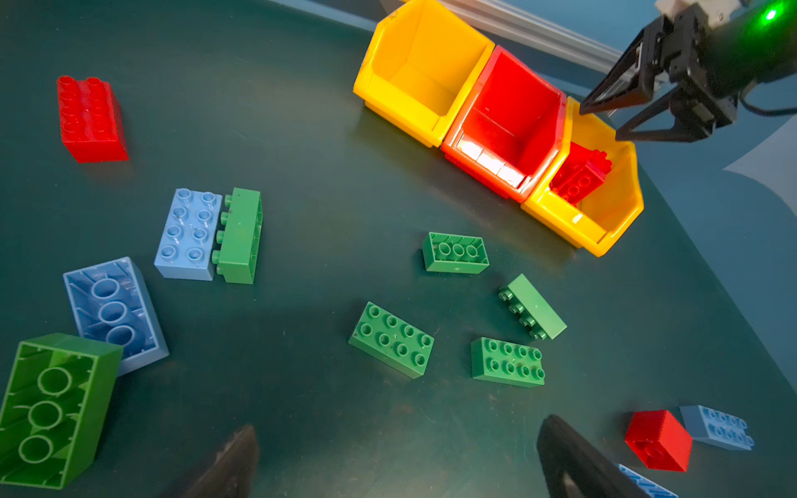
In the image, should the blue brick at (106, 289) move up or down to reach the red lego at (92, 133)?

up

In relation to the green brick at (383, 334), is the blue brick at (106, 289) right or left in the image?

left

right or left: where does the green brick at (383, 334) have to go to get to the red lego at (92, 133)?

left

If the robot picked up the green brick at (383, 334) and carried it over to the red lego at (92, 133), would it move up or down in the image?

up

